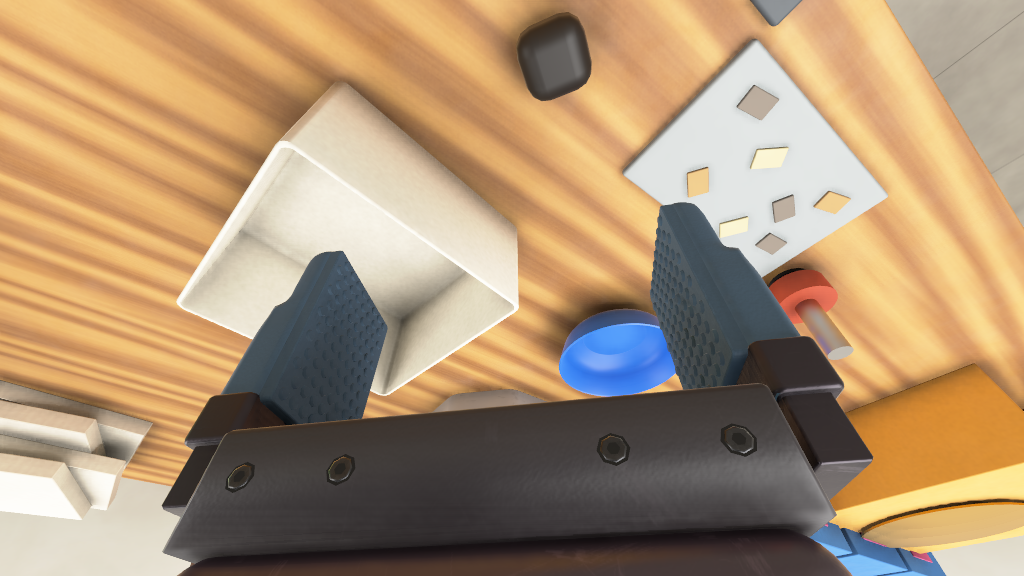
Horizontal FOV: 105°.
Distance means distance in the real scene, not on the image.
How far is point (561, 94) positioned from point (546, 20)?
0.150 feet

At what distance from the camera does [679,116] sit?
32.1 cm

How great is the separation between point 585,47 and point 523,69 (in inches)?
1.70

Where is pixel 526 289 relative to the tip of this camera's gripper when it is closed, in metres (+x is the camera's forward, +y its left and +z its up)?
(0.334, -0.019, -0.006)

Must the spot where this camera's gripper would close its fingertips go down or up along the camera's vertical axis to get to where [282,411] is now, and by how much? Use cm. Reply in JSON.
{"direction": "down", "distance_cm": 3.2}

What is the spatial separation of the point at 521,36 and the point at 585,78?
51 millimetres

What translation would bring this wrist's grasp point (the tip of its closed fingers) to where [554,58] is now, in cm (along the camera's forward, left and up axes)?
(13.4, -3.0, 14.8)

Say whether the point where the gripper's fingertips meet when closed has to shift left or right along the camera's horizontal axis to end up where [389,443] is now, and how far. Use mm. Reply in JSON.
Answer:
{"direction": "left", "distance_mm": 18}

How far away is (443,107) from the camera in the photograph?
1.055 feet

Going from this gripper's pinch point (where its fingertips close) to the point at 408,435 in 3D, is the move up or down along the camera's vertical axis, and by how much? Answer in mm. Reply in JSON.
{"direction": "down", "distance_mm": 29}

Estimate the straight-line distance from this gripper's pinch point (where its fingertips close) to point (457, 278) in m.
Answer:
0.316

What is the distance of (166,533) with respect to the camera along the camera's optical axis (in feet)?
5.628

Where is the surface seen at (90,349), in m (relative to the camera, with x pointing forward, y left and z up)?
(0.543, 0.573, -0.084)

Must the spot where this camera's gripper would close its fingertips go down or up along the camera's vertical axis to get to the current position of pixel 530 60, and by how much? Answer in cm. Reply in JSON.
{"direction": "up", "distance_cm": 14.8}

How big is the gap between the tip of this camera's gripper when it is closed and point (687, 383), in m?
0.063

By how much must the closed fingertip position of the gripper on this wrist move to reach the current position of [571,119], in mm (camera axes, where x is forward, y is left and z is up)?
(197, -51, 134)

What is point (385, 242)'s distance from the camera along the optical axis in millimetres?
412

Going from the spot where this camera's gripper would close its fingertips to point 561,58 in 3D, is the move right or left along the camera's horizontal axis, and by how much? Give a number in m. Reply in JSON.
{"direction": "right", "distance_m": 0.035}

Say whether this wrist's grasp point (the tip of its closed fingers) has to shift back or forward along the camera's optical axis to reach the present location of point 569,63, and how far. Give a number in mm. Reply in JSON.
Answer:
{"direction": "forward", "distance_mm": 136}

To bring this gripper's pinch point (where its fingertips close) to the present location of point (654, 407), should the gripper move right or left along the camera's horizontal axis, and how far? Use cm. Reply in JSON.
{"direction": "right", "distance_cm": 2.5}
